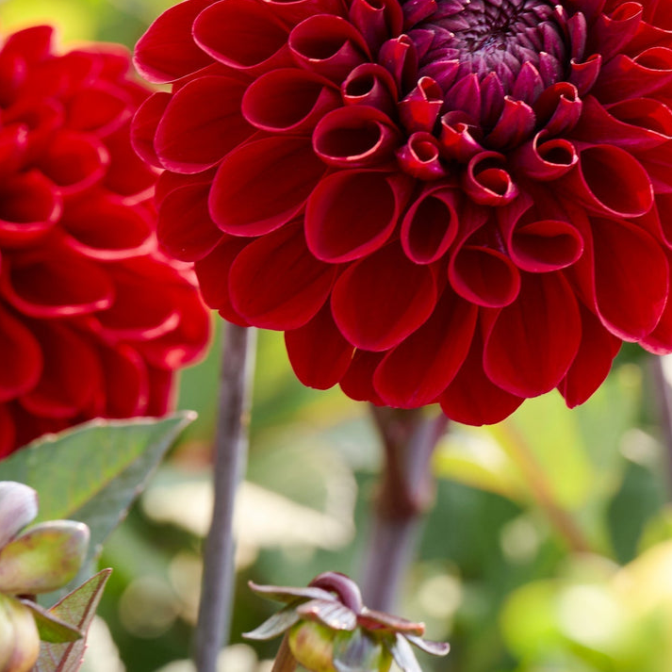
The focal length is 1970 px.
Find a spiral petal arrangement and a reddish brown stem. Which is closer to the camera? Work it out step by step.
Spiral petal arrangement: at (454, 98), depth ≈ 26.9 cm
Reddish brown stem: at (398, 499), depth ≈ 35.0 cm
Depths: 26.9 < 35.0
Closer to the camera: spiral petal arrangement
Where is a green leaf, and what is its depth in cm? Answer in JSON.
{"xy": [90, 470], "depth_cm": 29.0}
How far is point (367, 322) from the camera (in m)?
0.262
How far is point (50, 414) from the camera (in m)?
0.297
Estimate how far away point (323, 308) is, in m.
0.270
